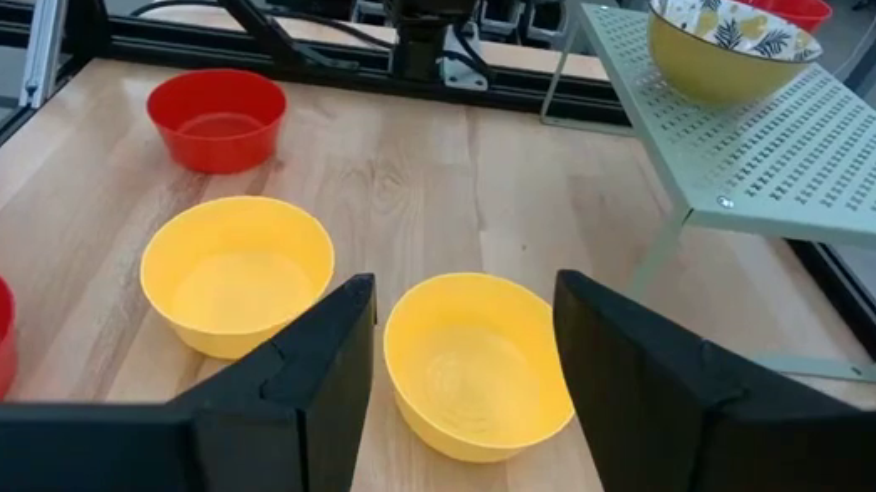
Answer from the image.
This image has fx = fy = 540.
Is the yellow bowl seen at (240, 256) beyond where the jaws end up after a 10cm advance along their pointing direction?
Yes
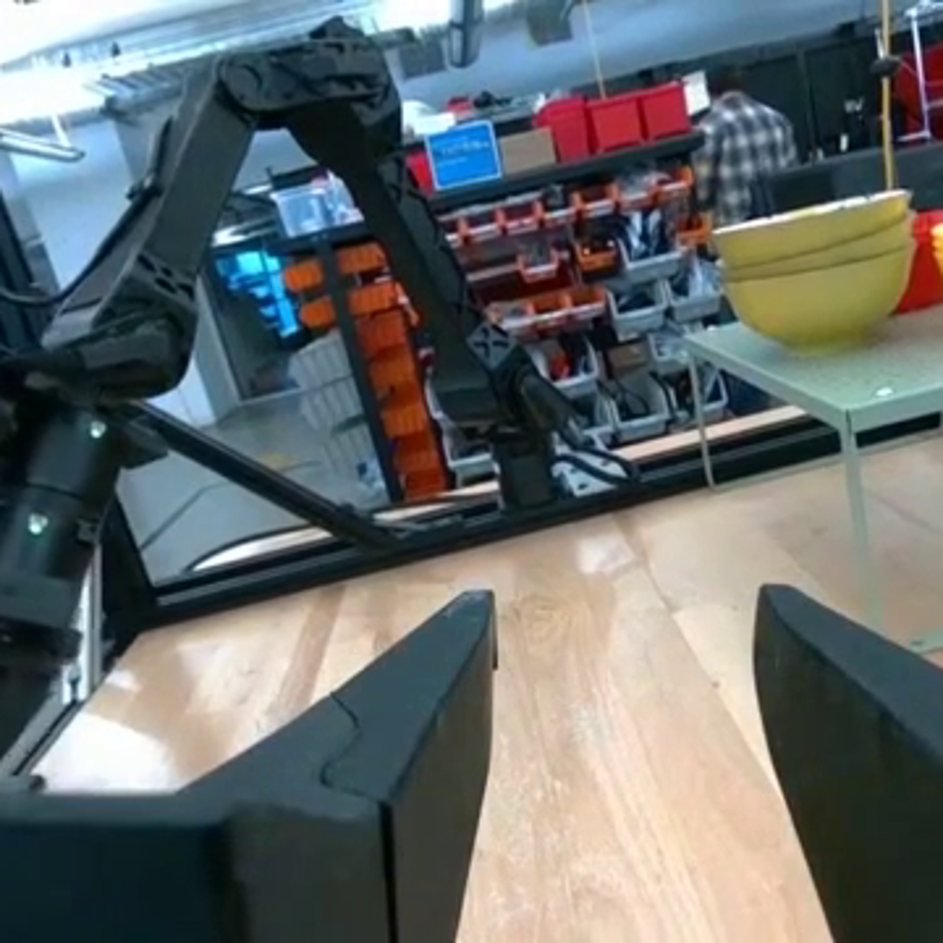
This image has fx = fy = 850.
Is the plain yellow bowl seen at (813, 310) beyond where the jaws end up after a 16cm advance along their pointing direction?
Yes
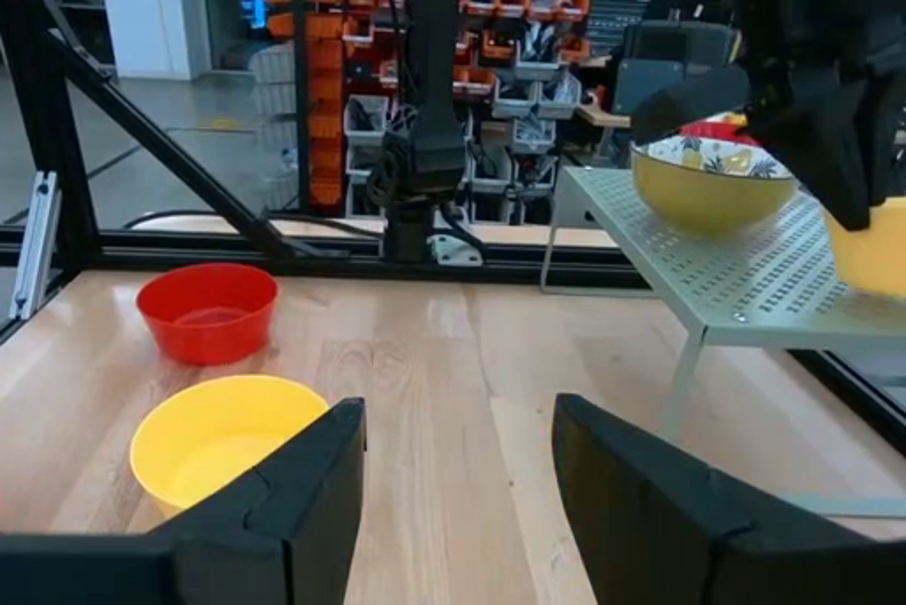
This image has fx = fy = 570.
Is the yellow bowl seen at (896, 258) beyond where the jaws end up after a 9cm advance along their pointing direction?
Yes
